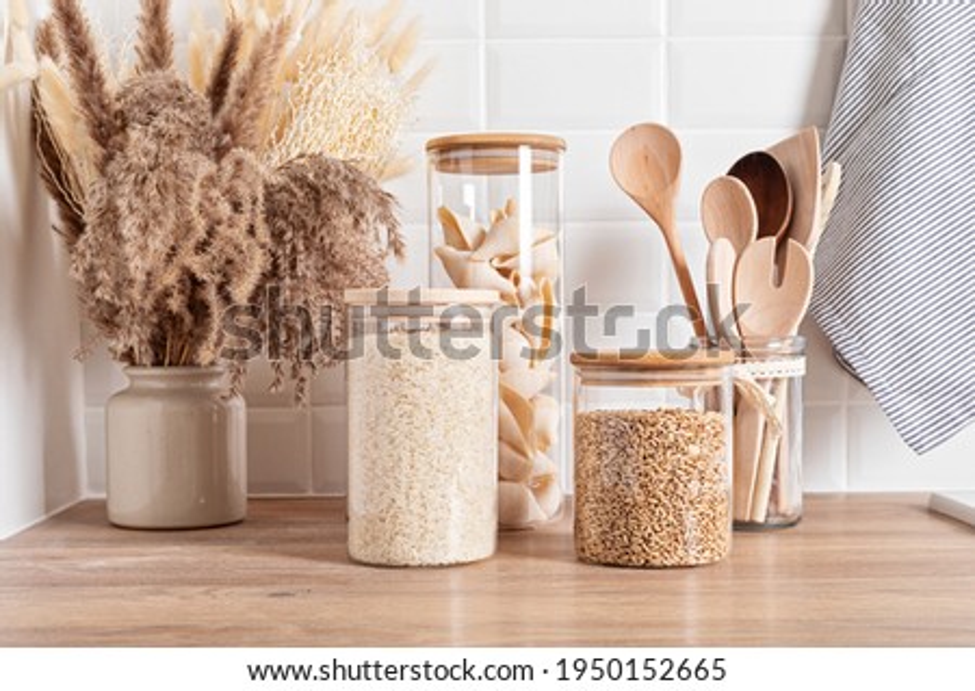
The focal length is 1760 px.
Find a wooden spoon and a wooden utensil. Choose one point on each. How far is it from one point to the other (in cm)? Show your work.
Wooden spoon: at (765, 323), depth ≈ 127.7 cm
Wooden utensil: at (824, 217), depth ≈ 133.0 cm
Gap across the image ≈ 9.6 cm
Depth gap = 133.0 − 127.7 = 5.3 cm
Distance = √(gap across the image² + depth gap²) = √(9.6² + 5.3²) = 11.0 cm
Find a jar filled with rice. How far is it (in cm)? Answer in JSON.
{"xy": [421, 427], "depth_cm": 112.9}
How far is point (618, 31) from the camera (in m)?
1.451
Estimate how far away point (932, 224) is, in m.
1.367
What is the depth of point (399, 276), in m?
1.455
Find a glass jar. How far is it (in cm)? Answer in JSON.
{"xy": [527, 276], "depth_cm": 126.3}
